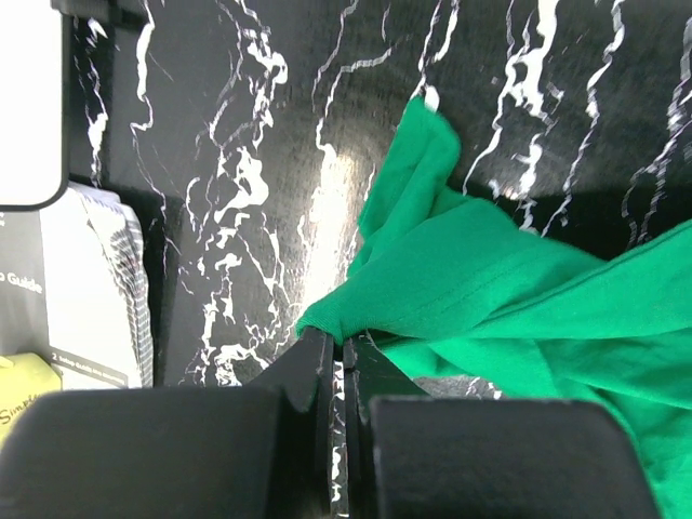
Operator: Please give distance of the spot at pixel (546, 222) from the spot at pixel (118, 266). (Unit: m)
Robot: 0.291
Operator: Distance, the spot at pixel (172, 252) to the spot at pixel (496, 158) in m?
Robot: 0.246
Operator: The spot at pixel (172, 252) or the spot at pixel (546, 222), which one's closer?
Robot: spot at pixel (546, 222)
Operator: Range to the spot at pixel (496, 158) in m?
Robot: 0.260
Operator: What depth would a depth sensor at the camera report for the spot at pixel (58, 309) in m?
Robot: 0.352
